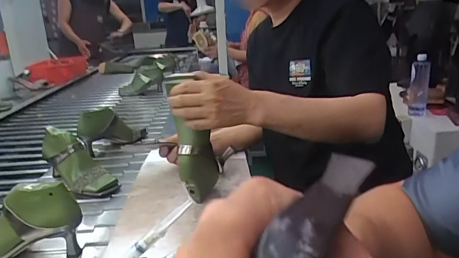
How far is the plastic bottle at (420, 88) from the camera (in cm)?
144.6
